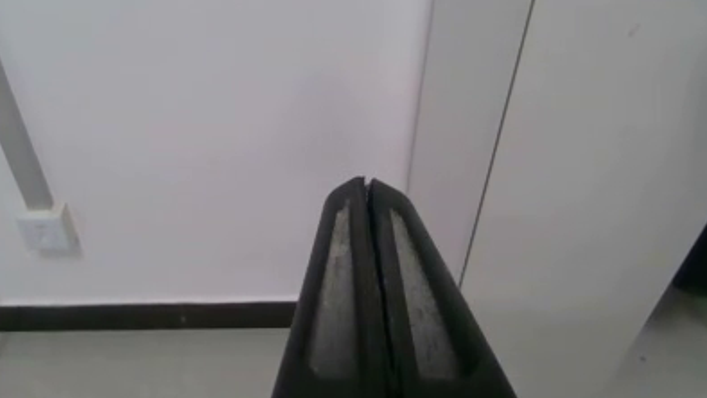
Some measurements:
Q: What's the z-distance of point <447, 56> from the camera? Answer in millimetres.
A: 694 mm
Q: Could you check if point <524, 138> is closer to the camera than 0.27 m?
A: No
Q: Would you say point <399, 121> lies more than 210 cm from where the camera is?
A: No
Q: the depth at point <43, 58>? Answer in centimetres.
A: 76.3 cm
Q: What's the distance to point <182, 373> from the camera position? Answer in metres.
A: 1.037 m
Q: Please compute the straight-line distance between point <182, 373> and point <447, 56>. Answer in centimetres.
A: 73.0 cm
